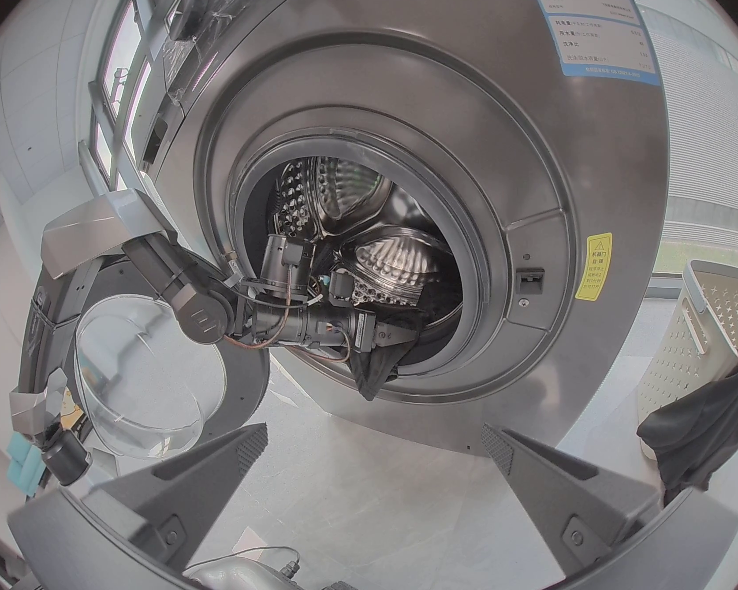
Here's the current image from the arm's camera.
Checking the spot at (379,104) against the spot at (453,360), the one with less depth is the spot at (379,104).
In this image, the depth of the spot at (216,131) is roughly 18.1 centimeters.
From where the picture was taken, the spot at (386,459) is about 48.2 centimeters away.
The actual distance between the spot at (232,234) and the spot at (386,459) is close to 57.8 centimeters.
Seen from the camera, the spot at (490,355) lies at a depth of 22.3 centimeters.
In this photo, of the spot at (232,234) and the spot at (462,432), the more distant one is the spot at (462,432).
